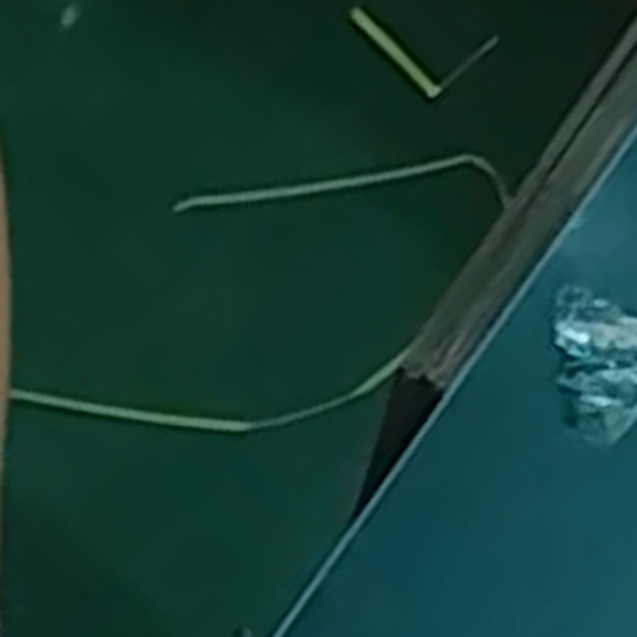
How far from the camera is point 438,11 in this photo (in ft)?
6.521

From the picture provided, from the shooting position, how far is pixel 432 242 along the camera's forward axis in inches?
68.45

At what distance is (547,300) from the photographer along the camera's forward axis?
0.710m

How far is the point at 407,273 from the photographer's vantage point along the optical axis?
67.86 inches

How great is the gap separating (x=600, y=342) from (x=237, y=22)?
1509 millimetres

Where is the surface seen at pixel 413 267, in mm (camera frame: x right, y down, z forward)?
(101, -53, 1726)

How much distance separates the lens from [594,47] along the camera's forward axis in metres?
1.854

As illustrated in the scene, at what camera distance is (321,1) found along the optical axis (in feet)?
6.727

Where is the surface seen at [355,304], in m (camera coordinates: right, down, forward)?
(0.039, -0.014, 1.721)

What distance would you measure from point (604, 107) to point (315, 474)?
33.66 inches

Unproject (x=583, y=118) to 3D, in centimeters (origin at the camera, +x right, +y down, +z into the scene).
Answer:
(12.5, -9.3, 77.5)

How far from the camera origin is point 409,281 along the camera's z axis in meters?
1.717

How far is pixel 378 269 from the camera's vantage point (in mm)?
1735

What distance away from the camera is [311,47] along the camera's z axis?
6.857ft

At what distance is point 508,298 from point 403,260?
39.85 inches
